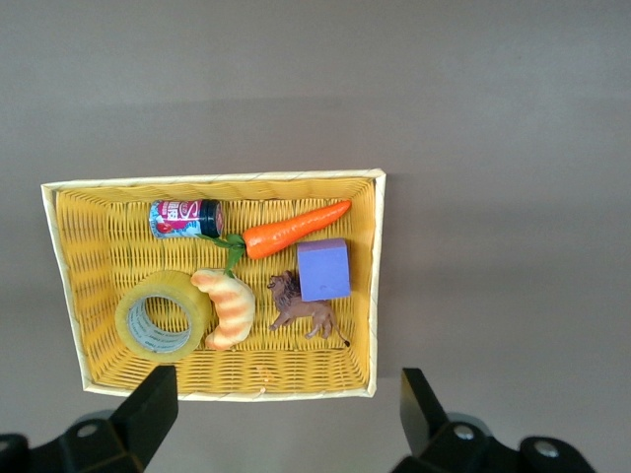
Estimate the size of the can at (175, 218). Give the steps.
Physical span: about 8.6 cm
Edge pixels: (149, 219), (223, 217)
Apparent span = sqrt((223 - 149)^2 + (219 - 217)^2) = 74 px
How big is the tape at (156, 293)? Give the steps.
Physical span: about 11.8 cm
Edge pixels: (131, 350), (195, 286)
Apparent span = sqrt((195 - 131)^2 + (350 - 286)^2) = 91 px
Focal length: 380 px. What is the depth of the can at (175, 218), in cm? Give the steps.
Depth = focal length * physical span / apparent span = 380 * 8.6 / 74 = 44.2 cm
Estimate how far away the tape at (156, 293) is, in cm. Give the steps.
Depth = focal length * physical span / apparent span = 380 * 11.8 / 91 = 49.3 cm
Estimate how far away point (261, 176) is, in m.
0.428
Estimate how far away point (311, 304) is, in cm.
50.2
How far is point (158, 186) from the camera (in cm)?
43.6
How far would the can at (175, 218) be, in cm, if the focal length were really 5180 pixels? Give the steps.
Depth = focal length * physical span / apparent span = 5180 * 8.6 / 74 = 602.0 cm
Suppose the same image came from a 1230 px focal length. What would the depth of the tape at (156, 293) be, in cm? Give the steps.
Depth = focal length * physical span / apparent span = 1230 * 11.8 / 91 = 159.5 cm
